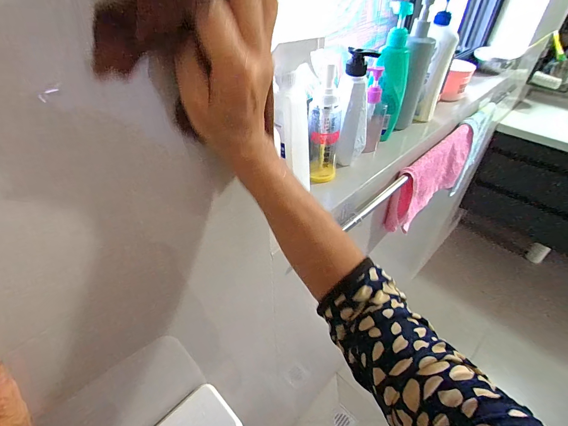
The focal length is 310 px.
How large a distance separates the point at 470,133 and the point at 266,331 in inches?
40.50

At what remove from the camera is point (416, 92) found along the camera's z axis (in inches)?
27.13

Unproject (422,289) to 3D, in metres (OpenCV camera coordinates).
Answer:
(0.800, 0.440, 1.770)

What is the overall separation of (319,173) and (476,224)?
65.71 inches

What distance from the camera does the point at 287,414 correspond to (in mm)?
1231

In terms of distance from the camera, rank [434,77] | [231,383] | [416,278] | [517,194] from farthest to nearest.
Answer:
[416,278]
[517,194]
[231,383]
[434,77]

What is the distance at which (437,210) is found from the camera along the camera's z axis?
1513 mm

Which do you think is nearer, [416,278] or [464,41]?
[464,41]

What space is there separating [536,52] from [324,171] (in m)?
1.288

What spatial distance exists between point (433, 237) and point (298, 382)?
0.971 m

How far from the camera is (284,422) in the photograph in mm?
1226

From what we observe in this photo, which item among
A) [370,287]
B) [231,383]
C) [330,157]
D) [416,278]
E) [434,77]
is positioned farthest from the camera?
[416,278]

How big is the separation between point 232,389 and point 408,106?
1.244m

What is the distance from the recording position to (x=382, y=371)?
25.3cm

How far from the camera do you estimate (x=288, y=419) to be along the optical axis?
122.5cm

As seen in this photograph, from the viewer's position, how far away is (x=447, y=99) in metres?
0.878

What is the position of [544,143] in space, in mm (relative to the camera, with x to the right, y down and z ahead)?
(998, -266, 1171)

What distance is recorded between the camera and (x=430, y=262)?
5.460 feet

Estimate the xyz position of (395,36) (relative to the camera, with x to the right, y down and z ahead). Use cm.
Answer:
(20.4, -32.3, 56.1)

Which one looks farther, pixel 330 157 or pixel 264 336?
pixel 264 336

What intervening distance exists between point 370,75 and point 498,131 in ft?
3.615

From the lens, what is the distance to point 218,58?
0.605 ft

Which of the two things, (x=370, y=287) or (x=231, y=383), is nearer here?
(x=370, y=287)
